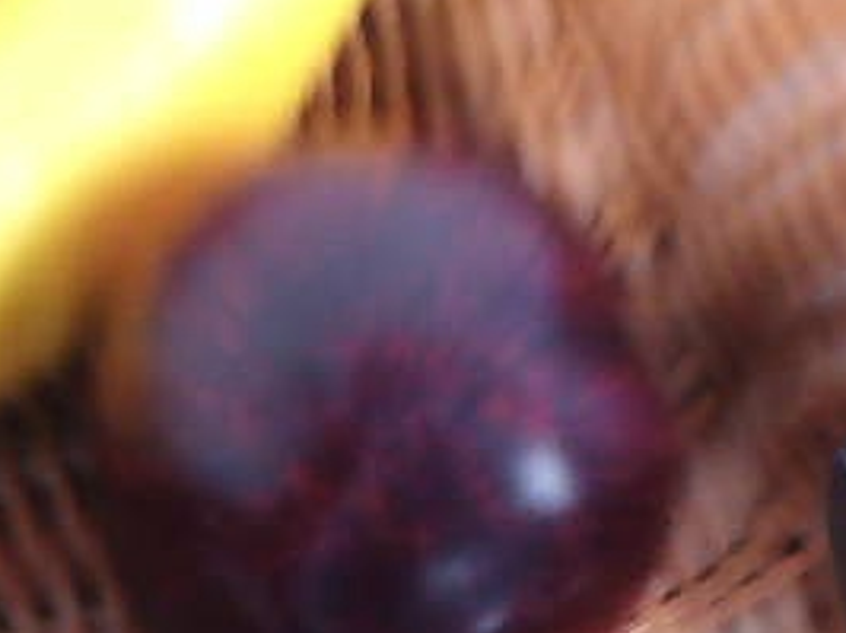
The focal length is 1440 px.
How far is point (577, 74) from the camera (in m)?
0.198
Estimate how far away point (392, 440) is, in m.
0.121
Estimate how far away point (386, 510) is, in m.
0.120
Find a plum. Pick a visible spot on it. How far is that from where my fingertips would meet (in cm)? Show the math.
Where the fingertips would meet: pixel (410, 491), depth ~ 12.3 cm
Plum: pixel (386, 443), depth ~ 12.1 cm
Ahead = object depth - fingertip depth = 12.1 - 12.3 = -0.2 cm
Right of the fingertips ~ -0.2 cm
Down from the fingertips ~ -0.4 cm
Straight-line distance = sqrt(ahead**2 + right**2 + down**2) = sqrt((-0.2)**2 + (-0.2)**2 + (-0.4)**2) = 0.5 cm
